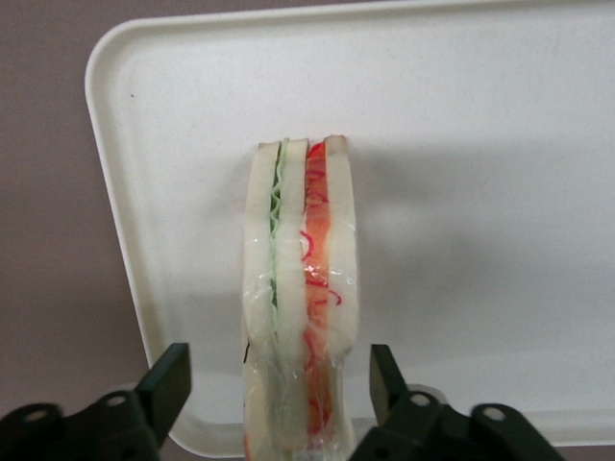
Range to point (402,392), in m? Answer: 0.115 m.
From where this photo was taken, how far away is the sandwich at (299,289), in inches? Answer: 5.6 in.
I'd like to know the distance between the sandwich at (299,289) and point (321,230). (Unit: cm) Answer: 2.5 cm.
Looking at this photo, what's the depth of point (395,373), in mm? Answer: 126 mm.
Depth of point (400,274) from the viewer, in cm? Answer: 22.0 cm.
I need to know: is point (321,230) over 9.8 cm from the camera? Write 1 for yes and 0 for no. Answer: 1
